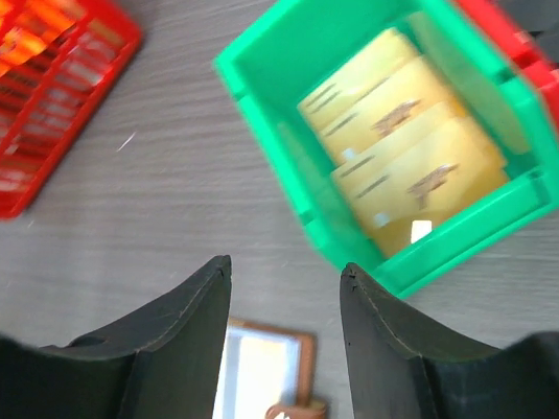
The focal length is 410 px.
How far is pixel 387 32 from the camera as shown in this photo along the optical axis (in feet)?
0.930

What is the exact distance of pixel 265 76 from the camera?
0.274 m

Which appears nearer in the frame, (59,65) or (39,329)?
(59,65)

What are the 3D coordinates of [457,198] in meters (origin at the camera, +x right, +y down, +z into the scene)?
(0.108, -0.007, 0.245)

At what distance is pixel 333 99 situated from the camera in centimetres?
29.5

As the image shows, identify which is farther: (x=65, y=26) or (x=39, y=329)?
(x=39, y=329)

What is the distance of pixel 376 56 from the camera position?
11.16 inches

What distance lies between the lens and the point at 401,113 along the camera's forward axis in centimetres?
26.8

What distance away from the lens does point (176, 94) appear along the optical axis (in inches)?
15.10

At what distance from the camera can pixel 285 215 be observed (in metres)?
0.308

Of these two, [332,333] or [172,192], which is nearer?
[332,333]

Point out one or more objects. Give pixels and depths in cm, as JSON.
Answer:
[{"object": "card holder", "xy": [262, 400], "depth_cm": 28.3}]

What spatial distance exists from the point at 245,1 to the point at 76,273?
0.991 ft

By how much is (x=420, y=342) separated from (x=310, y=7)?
0.226 metres

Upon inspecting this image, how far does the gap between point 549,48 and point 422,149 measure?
91mm

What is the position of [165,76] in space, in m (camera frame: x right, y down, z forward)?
(-0.108, -0.126, 0.393)

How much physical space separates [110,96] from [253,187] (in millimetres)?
208

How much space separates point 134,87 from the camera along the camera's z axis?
412 millimetres
